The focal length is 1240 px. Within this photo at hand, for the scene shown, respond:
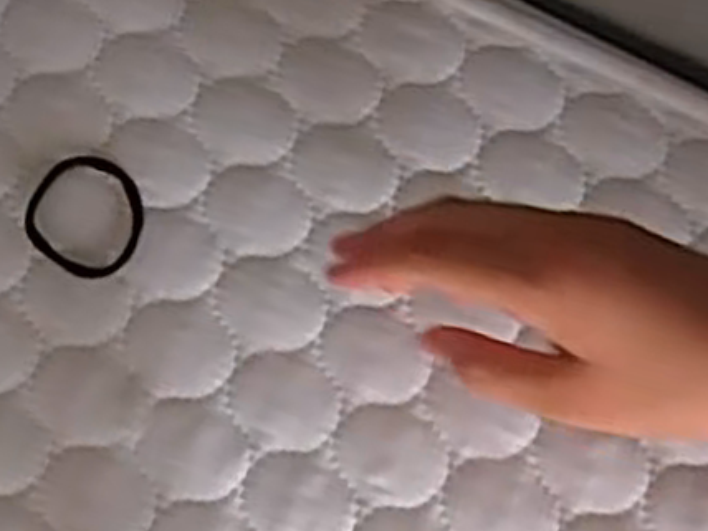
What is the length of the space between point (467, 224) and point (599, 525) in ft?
0.430

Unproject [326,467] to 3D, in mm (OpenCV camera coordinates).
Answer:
(-10, 74, 453)

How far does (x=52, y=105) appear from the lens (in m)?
0.485

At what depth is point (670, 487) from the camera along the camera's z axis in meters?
0.465

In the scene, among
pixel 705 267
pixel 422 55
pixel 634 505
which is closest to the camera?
pixel 705 267

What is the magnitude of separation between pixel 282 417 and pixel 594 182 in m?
0.156

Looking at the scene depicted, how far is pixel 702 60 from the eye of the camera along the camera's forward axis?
20.74 inches

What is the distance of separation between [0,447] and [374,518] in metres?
0.138

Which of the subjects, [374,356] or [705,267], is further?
[374,356]

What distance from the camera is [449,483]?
458 millimetres

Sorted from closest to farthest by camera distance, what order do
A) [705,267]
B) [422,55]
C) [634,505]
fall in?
[705,267] → [634,505] → [422,55]

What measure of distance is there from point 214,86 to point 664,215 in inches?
7.20

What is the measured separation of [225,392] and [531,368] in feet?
0.400

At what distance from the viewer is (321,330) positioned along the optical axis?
0.469m

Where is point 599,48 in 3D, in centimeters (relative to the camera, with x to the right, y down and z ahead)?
(9.9, -8.9, 52.6)

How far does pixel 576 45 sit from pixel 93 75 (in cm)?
19.7

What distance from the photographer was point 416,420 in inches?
18.21

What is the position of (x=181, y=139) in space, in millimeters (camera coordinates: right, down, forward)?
(-68, -50, 487)

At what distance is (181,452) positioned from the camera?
449mm

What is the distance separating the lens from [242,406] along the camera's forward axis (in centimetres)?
45.7

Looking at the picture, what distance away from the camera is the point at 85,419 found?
44.8cm

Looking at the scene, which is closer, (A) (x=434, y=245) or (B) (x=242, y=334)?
(A) (x=434, y=245)

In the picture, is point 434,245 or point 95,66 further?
point 95,66
